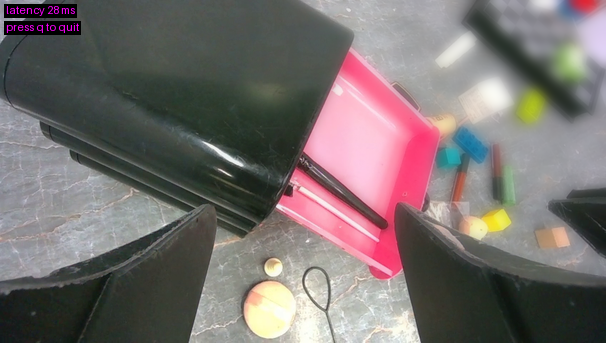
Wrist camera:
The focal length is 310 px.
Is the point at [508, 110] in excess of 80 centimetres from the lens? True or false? False.
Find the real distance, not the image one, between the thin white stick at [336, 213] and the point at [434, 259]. Estimated: 18.1 centimetres.
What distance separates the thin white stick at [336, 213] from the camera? The thin white stick at [336, 213] sits about 28.2 centimetres away.
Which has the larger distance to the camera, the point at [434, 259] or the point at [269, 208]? The point at [269, 208] is further.
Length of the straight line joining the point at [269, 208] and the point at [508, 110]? That's roughly 57.1 centimetres.
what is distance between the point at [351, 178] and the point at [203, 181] About 14.9 centimetres.
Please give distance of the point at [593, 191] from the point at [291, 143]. Around 37.3 centimetres.
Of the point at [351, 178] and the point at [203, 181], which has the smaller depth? The point at [203, 181].
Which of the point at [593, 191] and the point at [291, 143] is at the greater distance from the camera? My answer is the point at [593, 191].
